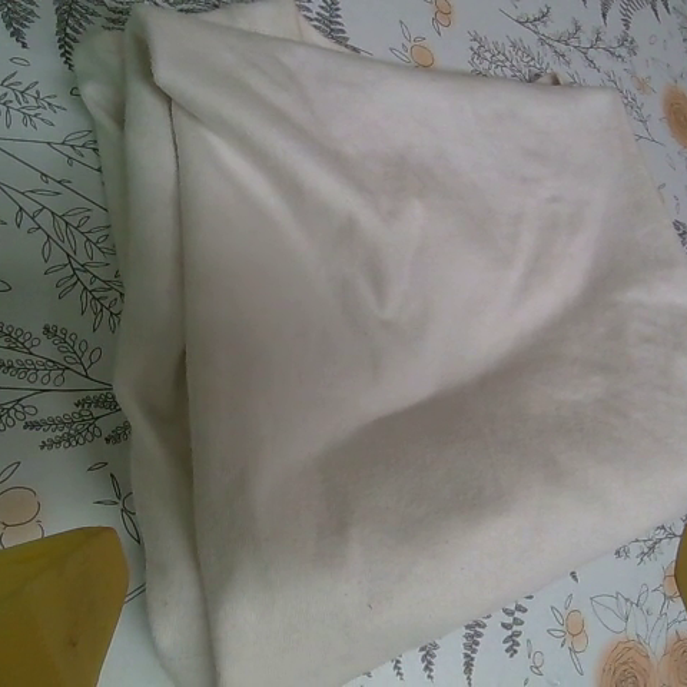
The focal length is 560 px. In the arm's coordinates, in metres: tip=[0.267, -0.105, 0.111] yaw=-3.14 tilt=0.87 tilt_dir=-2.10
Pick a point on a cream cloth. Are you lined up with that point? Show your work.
Cream cloth: pixel (424, 372)
Where the gripper would land, going straight down: (281, 533)
Offset right in the image ≈ 0.060 m
Offset up in the image ≈ 0.053 m
Image right, in the arm's axes = (cos(yaw), sin(yaw)) = (cos(-3.14), sin(-3.14)) = (-1.000, -0.002)
Image up, in the arm's axes = (-sin(yaw), cos(yaw)) = (0.002, -1.000)
Move = offset right × image right + offset up × image up = 0.060 × (-1.000, -0.002) + 0.053 × (0.002, -1.000) = (-0.060, -0.053) m
Goal = tip + move = (0.267, -0.105) + (-0.060, -0.053) = (0.207, -0.158) m
Length of the move = √((-0.060)² + (-0.053)²) = 0.080 m
Lined up (within 0.02 m)? 0.080 ≥ 0.02, so no
